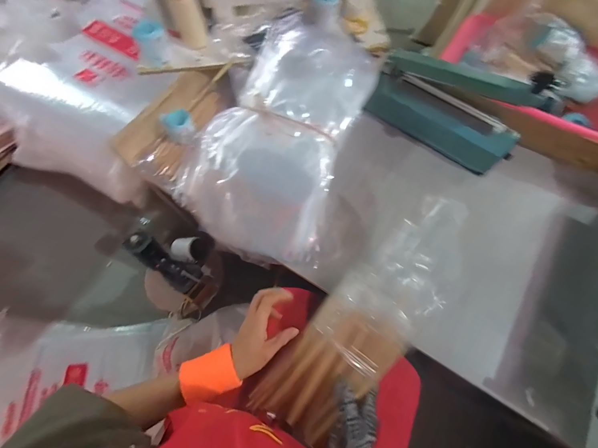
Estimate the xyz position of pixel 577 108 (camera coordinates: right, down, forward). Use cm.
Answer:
(62.9, -26.2, 59.8)

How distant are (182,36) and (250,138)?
0.979 feet

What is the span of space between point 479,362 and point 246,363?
36.2 cm

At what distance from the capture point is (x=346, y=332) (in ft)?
1.22

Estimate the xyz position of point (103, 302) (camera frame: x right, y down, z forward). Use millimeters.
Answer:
(-683, 273, 925)

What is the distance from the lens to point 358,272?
426 millimetres

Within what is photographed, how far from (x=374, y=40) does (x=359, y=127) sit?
0.697 feet

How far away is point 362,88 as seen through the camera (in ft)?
1.69

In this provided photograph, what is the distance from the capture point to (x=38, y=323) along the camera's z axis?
100.8 centimetres

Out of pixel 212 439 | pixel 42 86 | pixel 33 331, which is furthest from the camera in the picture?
pixel 33 331

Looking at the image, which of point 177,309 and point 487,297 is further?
point 177,309

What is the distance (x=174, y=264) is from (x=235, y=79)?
484mm

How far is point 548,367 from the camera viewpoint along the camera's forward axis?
41.4 cm

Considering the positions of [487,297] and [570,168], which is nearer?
[487,297]

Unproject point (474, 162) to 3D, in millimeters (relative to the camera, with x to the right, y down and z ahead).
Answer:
(349, -123, 525)

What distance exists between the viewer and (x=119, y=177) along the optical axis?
696 millimetres

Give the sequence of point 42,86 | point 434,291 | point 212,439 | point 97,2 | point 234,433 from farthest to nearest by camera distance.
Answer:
point 97,2
point 42,86
point 434,291
point 234,433
point 212,439

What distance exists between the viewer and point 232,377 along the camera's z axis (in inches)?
14.69

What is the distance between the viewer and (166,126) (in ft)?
1.76

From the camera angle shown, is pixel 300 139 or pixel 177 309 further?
pixel 177 309

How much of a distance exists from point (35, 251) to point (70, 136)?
1.994 feet

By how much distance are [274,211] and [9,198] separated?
46.36 inches

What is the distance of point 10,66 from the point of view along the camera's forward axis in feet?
2.20
